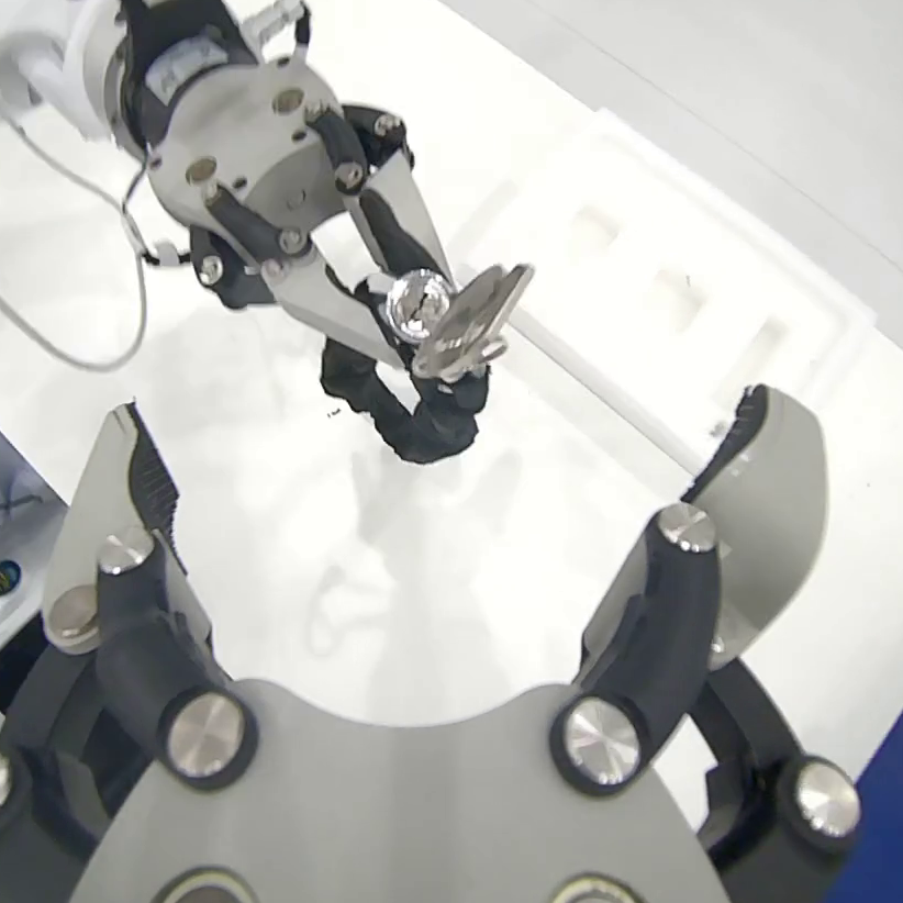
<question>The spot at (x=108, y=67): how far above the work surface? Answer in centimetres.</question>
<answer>27.8cm</answer>
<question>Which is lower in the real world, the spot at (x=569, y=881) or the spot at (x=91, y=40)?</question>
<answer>the spot at (x=91, y=40)</answer>
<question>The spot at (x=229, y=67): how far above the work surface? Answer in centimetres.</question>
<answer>28.6cm</answer>
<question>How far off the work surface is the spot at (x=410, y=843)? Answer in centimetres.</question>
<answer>39.3cm</answer>
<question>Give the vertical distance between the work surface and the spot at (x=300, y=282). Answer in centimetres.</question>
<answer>29.4cm</answer>
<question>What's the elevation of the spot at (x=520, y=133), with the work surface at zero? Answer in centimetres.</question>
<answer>0.0cm</answer>
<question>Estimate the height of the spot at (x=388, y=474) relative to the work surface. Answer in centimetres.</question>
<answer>0.0cm</answer>
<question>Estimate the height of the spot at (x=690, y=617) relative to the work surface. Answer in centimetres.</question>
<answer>37.6cm</answer>
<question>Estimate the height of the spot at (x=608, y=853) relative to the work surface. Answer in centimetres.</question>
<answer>39.3cm</answer>
